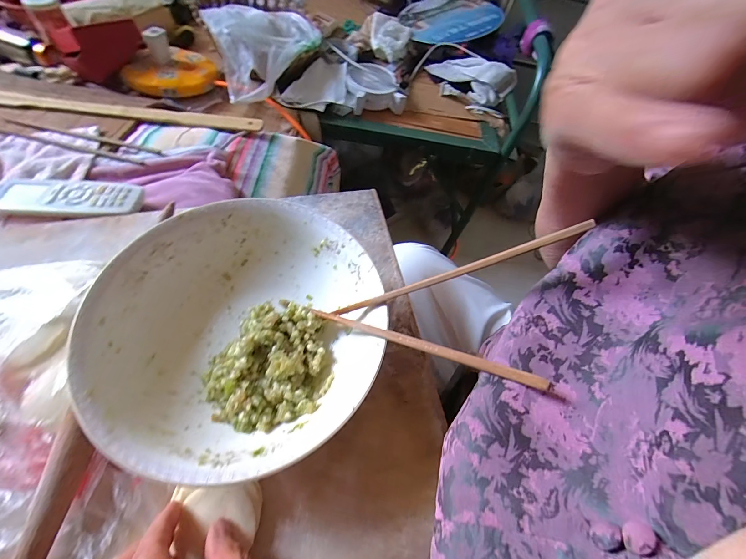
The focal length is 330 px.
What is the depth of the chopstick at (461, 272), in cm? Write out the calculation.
Opposite edges: (336, 315), (595, 223)
Actual size: about 19.1 cm
Size in pixels = sqrt((595 - 336)^2 + (315 - 223)^2) = 275 px
Distance = focal length * actual size / size in pixels = 330 * 19.1 / 275 = 22.9 cm
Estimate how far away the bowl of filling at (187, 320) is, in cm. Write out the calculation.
Opposite edges: (68, 341), (386, 341)
Actual size: about 26.7 cm
Size in pixels = 386 - 68 = 318 px
Distance = focal length * actual size / size in pixels = 330 * 26.7 / 318 = 27.7 cm
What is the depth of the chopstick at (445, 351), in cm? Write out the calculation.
Opposite edges: (312, 309), (551, 388)
Actual size: about 17.7 cm
Size in pixels = sqrt((551 - 312)^2 + (388 - 309)^2) = 252 px
Distance = focal length * actual size / size in pixels = 330 * 17.7 / 252 = 23.2 cm
